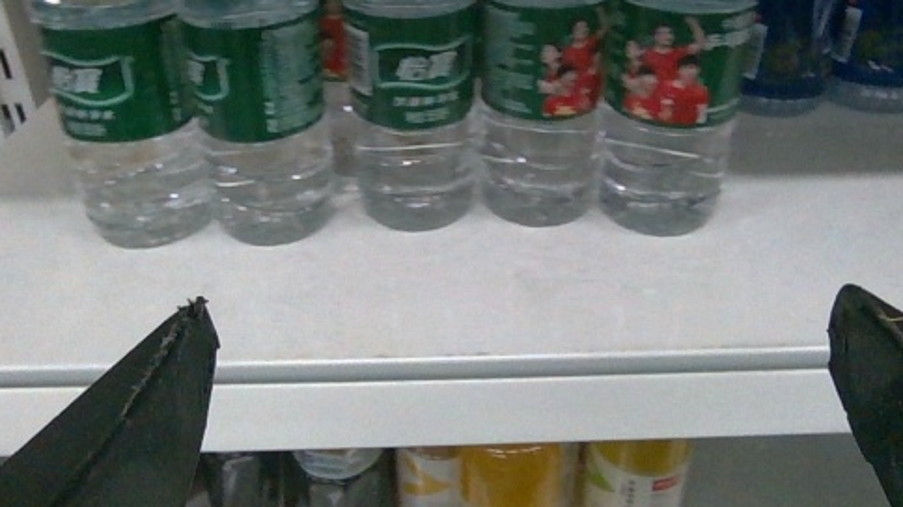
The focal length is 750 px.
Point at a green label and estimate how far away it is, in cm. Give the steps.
Location: (120, 88)
Edge pixels: (50, 88), (184, 76)
Span in pixels = √((184 - 50)² + (88 - 76)²) = 135 px
Physical span ≈ 5.8 cm
Depth = focal length · physical span / span in pixels = 750 · 5.8 / 135 = 32.2 cm
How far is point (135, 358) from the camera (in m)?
0.085
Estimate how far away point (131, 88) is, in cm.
33.3
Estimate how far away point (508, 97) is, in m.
0.353
